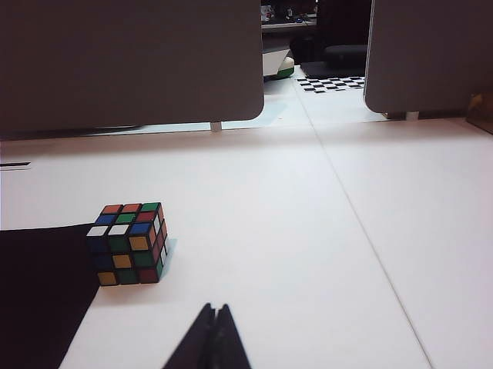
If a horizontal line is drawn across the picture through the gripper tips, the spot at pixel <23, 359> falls below it.
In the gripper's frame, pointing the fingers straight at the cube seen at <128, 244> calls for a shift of 10 centimetres left and 13 centimetres down.
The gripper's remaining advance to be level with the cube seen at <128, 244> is 18 centimetres.
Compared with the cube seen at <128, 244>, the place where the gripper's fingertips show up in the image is lower.
